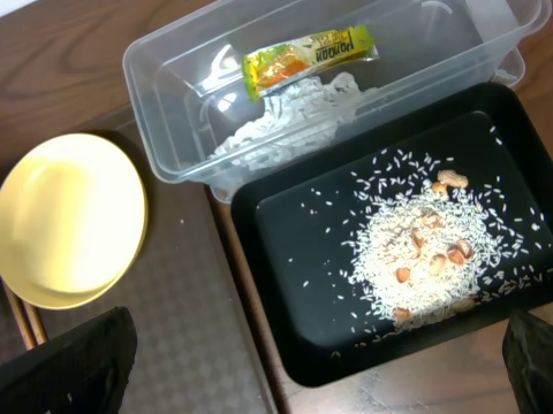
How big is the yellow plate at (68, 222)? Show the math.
Physical size ≈ 18.5 cm
Edge pixels: (6, 282), (129, 160)
Apparent size = √((129 - 6)² + (282 - 160)²) = 173 px
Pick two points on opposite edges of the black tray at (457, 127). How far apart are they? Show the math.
Physical size ≈ 20.0 cm
Edge pixels: (375, 129), (453, 337)
Apparent size = √((453 - 375)² + (337 - 129)²) = 222 px
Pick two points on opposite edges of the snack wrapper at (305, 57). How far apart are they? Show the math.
Physical size ≈ 13.2 cm
Edge pixels: (245, 78), (370, 35)
Apparent size = √((370 - 245)² + (78 - 35)²) = 132 px
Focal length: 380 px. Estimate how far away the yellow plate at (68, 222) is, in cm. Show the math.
Distance = focal length · physical size / apparent size = 380 · 18.5 / 173 = 40.6 cm
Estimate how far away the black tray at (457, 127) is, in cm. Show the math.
Distance = focal length · physical size / apparent size = 380 · 20.0 / 222 = 34.2 cm
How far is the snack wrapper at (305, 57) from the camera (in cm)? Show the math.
Distance = focal length · physical size / apparent size = 380 · 13.2 / 132 = 38.0 cm
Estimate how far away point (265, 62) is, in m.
0.37
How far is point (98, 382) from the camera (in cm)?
8.6
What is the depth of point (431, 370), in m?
0.33
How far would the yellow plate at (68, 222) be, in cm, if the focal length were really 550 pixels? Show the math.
Distance = focal length · physical size / apparent size = 550 · 18.5 / 173 = 58.8 cm
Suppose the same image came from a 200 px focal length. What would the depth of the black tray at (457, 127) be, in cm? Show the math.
Distance = focal length · physical size / apparent size = 200 · 20.0 / 222 = 18.0 cm
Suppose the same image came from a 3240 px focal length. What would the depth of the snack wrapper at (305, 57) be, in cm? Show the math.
Distance = focal length · physical size / apparent size = 3240 · 13.2 / 132 = 324.0 cm
